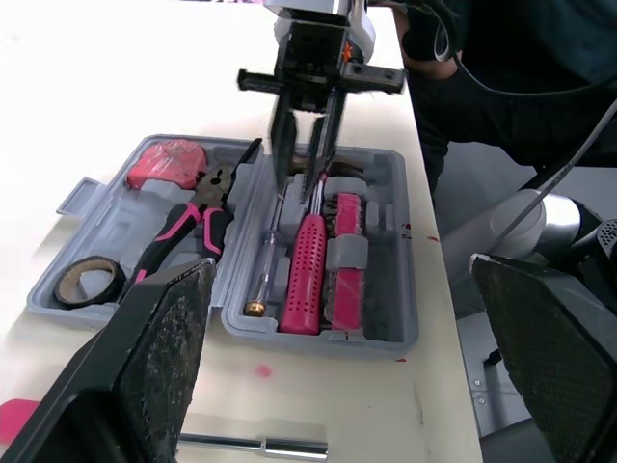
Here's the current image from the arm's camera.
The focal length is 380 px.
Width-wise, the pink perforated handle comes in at 2.1 cm.
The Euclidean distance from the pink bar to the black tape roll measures 17.0 cm.
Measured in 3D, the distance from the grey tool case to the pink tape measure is 21.0 cm.
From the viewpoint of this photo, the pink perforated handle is 24.8 cm away.
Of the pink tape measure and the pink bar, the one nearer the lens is the pink bar.
